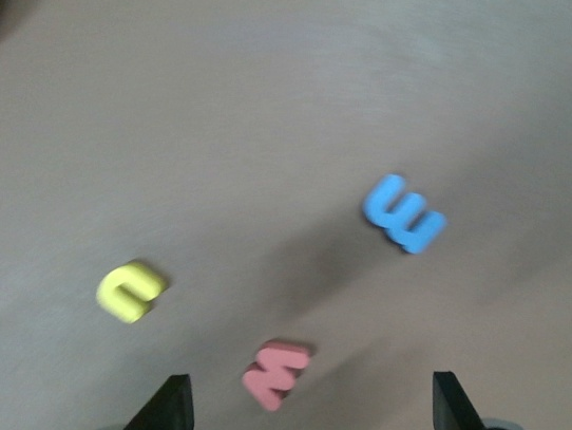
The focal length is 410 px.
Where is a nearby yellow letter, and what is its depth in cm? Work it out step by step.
Pixel: (130, 291)
Edges: (110, 313), (149, 265)
Size in pixels = √((149 − 110)² + (313 − 265)²) = 62 px
True size ≈ 2.8 cm
Depth = focal length × true size / size in pixels = 410 × 2.8 / 62 = 18.5 cm
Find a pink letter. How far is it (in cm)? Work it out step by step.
Pixel: (274, 373)
Edges: (256, 399), (292, 342)
Size in pixels = √((292 − 256)² + (399 − 342)²) = 67 px
True size ≈ 3.5 cm
Depth = focal length × true size / size in pixels = 410 × 3.5 / 67 = 21.4 cm
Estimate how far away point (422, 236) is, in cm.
20.0
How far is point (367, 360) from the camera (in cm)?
21.7
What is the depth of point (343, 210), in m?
0.203
